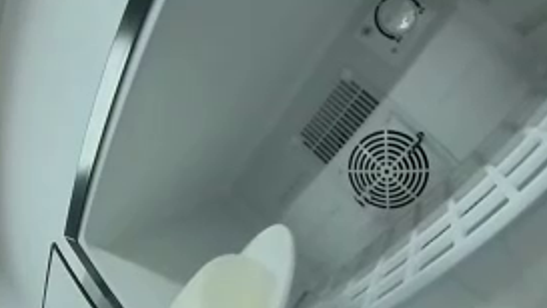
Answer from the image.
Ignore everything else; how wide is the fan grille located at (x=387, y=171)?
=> 82mm
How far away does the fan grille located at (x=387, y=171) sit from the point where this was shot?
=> 290mm
